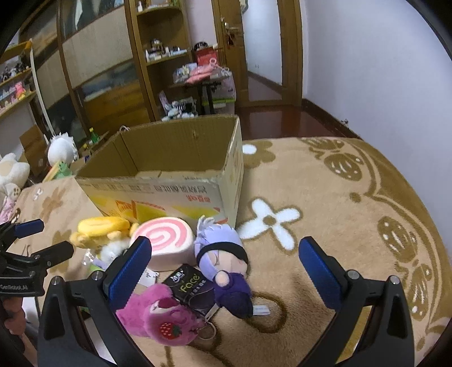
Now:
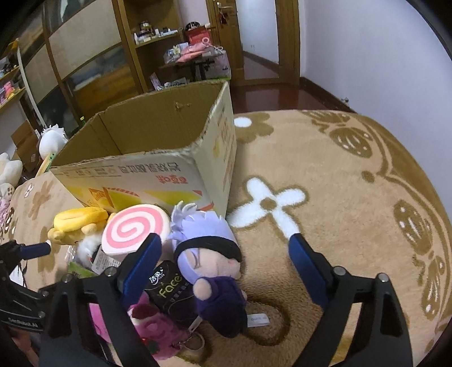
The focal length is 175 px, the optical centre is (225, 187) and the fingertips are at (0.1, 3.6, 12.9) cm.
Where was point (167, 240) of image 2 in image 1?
[190, 245]
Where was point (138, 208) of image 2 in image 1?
[164, 220]
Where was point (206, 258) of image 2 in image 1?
[224, 258]
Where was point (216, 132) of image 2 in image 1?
[232, 162]
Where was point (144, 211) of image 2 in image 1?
[169, 222]
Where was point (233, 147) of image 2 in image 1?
[241, 172]
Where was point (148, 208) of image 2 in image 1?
[172, 220]
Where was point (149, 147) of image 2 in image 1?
[167, 167]
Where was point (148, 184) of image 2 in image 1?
[176, 201]
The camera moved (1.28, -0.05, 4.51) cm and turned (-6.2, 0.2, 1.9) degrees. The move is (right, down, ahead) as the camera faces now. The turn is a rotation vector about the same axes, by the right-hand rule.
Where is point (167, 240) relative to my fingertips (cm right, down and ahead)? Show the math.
In image 1: (190, 245)
Lens distortion: too large to triangulate
Estimated depth ≈ 13.8 cm
Right of the camera ≈ -4.9 cm
Down from the camera ≈ 4.5 cm
From the fingertips = (right, down, depth) - fingertips = (-4.9, 4.5, 13.8) - (0.1, 3.6, 12.9) = (-5.0, 0.9, 0.9) cm
If I closed now, would that point be between the fingertips? no
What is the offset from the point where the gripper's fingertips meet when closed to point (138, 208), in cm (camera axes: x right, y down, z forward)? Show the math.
In image 1: (164, 220)
Lens distortion: too large to triangulate
Estimated depth ≈ 15.7 cm
Right of the camera ≈ -8.6 cm
Down from the camera ≈ 2.1 cm
From the fingertips = (right, down, depth) - fingertips = (-8.6, 2.1, 15.7) - (0.1, 3.6, 12.9) = (-8.7, -1.5, 2.8) cm
If I closed now, would that point be between the fingertips? no
